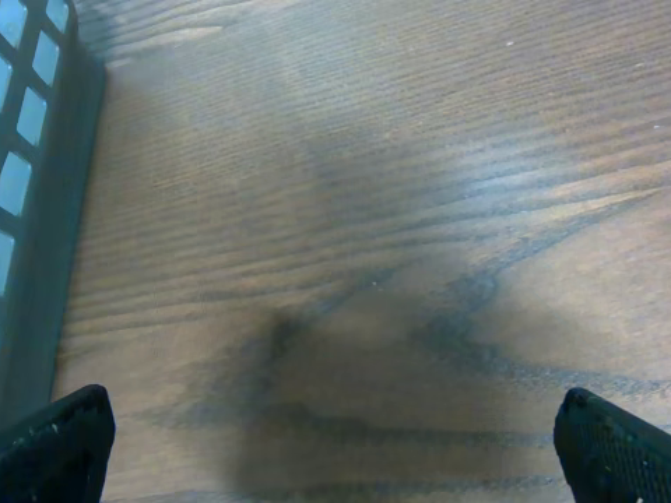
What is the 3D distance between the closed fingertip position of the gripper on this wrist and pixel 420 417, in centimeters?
8.7

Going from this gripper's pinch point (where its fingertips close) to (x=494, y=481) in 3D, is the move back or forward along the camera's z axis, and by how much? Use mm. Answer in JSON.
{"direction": "forward", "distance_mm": 62}

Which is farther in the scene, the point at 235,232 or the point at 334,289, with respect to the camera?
the point at 235,232

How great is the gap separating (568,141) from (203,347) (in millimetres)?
184

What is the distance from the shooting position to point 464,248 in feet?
0.627

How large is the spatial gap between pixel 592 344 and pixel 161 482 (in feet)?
0.578

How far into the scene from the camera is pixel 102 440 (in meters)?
0.092

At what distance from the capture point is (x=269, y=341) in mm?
194

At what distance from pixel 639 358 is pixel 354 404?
0.105m

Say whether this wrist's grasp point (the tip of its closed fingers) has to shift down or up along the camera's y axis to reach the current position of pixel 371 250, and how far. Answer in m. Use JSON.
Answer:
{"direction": "up", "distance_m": 0.034}

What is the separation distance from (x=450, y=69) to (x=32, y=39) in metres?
0.198

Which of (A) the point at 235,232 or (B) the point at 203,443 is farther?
(A) the point at 235,232

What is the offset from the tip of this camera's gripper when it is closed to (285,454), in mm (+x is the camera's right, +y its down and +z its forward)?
(-18, 45, 81)

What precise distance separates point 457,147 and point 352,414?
126 mm

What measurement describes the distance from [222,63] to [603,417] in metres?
0.256

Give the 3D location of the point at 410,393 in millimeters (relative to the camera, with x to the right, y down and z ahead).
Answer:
(29, 55, 174)

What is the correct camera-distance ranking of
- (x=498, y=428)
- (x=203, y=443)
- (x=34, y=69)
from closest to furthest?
(x=498, y=428), (x=203, y=443), (x=34, y=69)

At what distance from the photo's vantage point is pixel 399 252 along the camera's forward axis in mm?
197

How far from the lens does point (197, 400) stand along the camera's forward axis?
0.627 ft

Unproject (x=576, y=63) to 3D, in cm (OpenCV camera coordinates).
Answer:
(11.4, -8.9, 21.3)

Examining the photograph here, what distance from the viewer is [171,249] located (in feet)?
0.728

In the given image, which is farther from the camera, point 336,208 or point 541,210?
point 336,208

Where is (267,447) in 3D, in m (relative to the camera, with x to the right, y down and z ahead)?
(-0.027, 0.077, 0.178)

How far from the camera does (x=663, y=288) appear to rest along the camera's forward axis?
0.169 metres

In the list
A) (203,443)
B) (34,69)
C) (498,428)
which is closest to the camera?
(498,428)

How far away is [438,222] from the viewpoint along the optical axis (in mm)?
198

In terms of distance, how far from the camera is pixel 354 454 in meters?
0.171
